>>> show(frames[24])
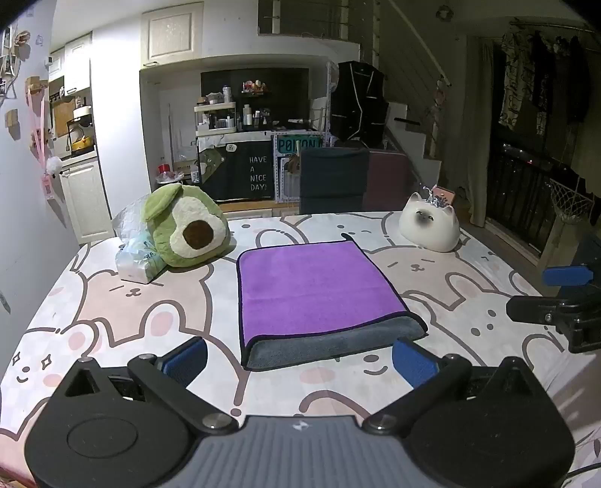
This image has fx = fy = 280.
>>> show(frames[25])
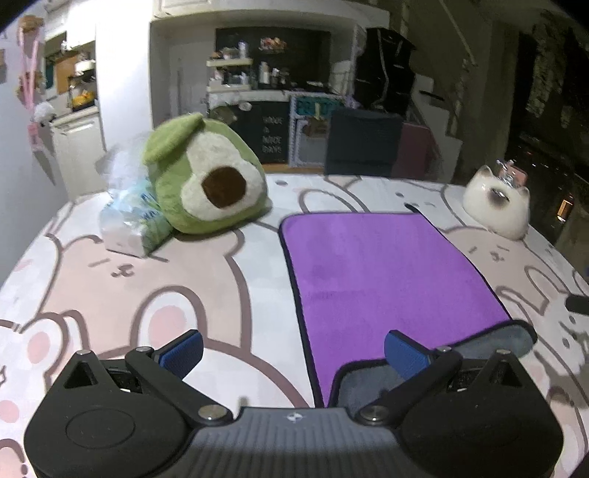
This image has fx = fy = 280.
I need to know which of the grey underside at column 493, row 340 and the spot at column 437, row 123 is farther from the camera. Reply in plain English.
The more distant is the spot at column 437, row 123.
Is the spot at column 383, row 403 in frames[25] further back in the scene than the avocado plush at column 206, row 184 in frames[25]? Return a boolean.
false
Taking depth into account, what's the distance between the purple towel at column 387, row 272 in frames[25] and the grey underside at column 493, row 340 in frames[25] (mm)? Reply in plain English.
166 millimeters or so.
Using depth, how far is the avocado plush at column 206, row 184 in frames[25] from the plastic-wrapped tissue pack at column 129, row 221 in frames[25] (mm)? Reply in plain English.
~118 millimeters
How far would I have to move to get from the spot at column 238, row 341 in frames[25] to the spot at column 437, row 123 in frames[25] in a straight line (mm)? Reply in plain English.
~2432 millimeters
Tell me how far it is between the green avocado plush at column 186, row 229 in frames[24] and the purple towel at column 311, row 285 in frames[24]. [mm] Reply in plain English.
Somewhere around 283 millimeters.
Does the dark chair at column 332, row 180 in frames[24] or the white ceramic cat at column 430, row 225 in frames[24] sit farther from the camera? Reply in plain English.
My answer is the dark chair.
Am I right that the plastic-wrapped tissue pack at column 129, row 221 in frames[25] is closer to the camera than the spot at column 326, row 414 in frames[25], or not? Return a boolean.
false
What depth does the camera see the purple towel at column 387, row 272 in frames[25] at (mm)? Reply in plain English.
Roughly 346 millimeters from the viewpoint.
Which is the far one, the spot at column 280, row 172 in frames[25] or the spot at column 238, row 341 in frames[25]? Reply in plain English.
It would be the spot at column 280, row 172 in frames[25].
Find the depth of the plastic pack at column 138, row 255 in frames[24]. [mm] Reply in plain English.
About 502 millimeters.
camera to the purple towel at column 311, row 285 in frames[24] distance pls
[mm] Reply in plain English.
The purple towel at column 311, row 285 in frames[24] sits about 532 millimeters away.
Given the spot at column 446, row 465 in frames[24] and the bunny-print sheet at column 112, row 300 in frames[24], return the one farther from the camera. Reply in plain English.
The bunny-print sheet at column 112, row 300 in frames[24].
